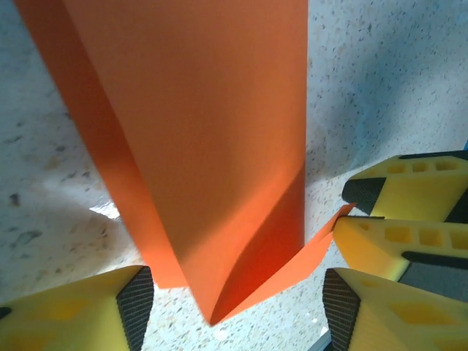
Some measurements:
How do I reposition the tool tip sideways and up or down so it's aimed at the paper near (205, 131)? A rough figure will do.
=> Slide 12 millimetres left and 40 millimetres up.
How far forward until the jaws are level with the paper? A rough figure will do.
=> That'd be 30 millimetres.
